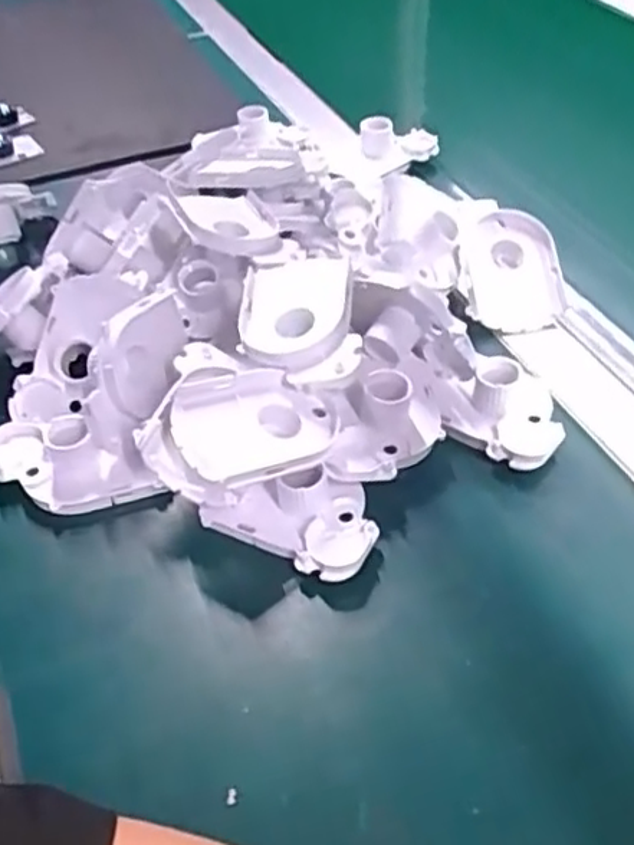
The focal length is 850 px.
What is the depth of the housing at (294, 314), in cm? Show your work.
Opposite edges: (238, 315), (350, 315)
Physical size ≈ 6.4 cm
Size in the image = 350 - 238 = 112 px
Distance from the camera = focal length × physical size / size in the image = 850 × 6.4 / 112 = 48.6 cm
